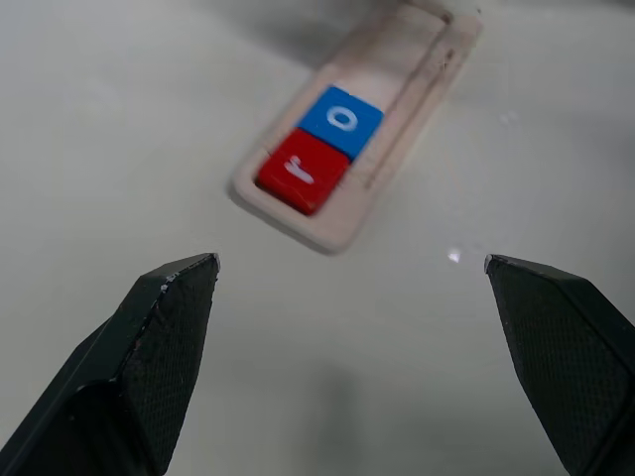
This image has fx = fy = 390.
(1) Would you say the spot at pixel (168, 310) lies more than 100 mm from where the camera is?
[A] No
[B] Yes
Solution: A
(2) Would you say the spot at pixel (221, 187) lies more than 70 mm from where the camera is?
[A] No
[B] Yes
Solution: B
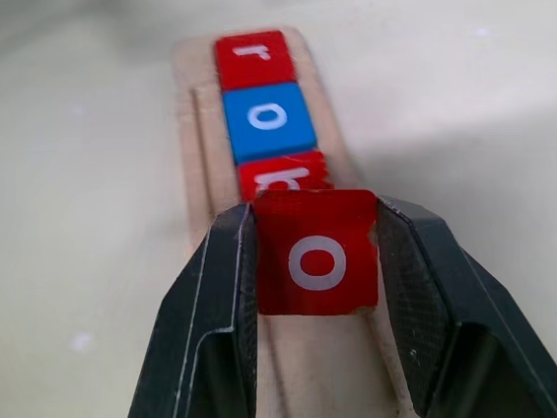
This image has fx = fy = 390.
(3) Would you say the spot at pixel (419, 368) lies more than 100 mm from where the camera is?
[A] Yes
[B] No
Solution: B
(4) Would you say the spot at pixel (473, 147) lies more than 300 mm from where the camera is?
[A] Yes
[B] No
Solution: B
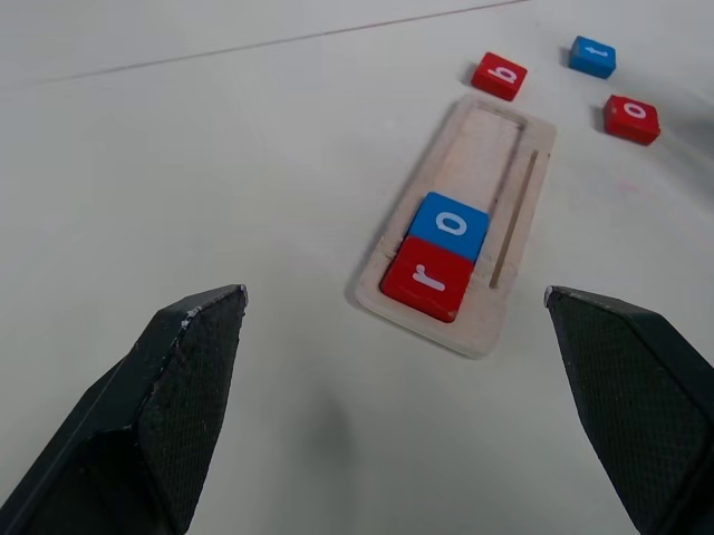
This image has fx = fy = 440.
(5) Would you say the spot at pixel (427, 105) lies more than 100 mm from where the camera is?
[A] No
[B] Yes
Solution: B
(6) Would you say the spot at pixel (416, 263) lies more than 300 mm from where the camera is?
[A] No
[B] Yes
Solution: A
